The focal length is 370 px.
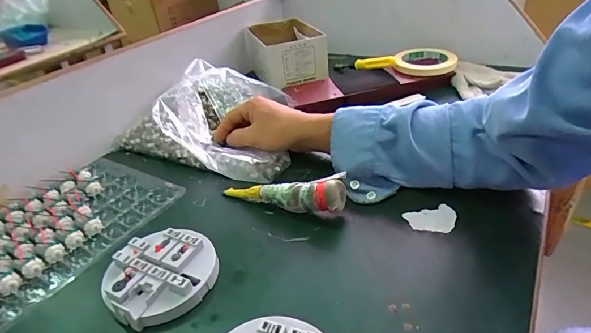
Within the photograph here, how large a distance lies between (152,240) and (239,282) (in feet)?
0.332

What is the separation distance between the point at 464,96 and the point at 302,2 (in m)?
0.429

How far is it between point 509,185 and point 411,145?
106 mm

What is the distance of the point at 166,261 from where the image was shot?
35.1 cm

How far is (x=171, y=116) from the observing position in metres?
0.455

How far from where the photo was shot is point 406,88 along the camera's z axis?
634mm

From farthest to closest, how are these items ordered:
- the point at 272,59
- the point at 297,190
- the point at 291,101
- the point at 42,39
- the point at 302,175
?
the point at 42,39, the point at 272,59, the point at 291,101, the point at 302,175, the point at 297,190

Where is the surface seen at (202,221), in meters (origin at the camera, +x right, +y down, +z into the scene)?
(-0.104, 0.062, 0.420)

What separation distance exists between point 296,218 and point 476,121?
0.712 feet

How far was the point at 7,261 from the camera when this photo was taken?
37.7cm

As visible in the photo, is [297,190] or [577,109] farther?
[297,190]

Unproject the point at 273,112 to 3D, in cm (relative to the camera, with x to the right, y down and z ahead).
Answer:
(-2.8, -6.9, 48.1)

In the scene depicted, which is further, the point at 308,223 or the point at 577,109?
the point at 308,223

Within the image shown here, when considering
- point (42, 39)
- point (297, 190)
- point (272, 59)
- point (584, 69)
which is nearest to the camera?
point (584, 69)

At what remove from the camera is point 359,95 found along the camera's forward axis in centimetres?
61.8

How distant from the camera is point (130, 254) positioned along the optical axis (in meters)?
0.362

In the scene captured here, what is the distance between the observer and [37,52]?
3.688 ft

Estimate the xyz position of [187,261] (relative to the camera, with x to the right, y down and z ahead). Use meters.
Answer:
(-0.102, 0.089, 0.351)

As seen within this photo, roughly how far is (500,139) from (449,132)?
0.221 ft

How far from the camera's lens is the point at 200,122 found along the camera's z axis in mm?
575

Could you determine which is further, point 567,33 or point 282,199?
point 282,199

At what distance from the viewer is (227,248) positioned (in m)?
0.382

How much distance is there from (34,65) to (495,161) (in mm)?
1163
